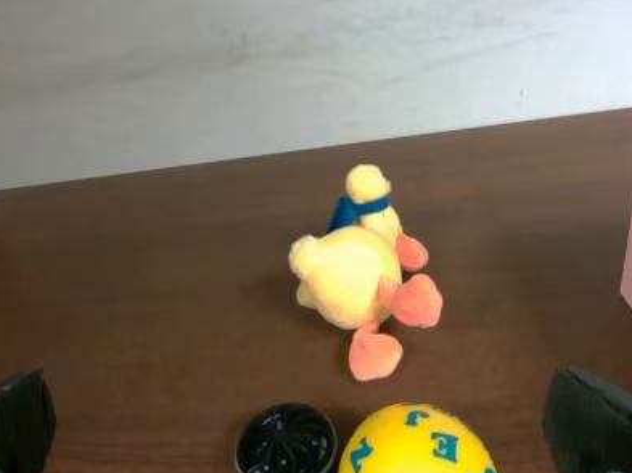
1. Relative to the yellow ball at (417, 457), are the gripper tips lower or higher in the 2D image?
In the 2D image, the gripper tips appear higher than the yellow ball at (417, 457).
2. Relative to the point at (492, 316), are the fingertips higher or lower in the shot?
The fingertips are lower in the shot.
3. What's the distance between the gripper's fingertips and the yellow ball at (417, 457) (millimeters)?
139 mm in a straight line.
